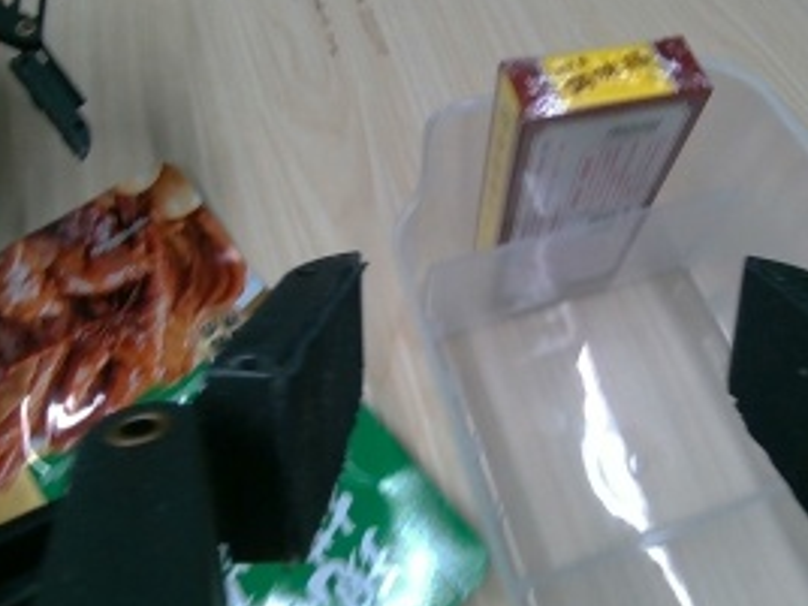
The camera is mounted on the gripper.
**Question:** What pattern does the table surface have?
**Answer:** It has a light wood-grain pattern.

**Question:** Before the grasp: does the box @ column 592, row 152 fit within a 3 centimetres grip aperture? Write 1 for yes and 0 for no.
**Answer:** 0

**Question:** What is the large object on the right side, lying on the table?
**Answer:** It is a clear plastic bin.

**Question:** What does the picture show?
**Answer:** A black gripper is held over a wooden-looking surface with a clear plastic bin holding a small box, beside a shiny food packet.

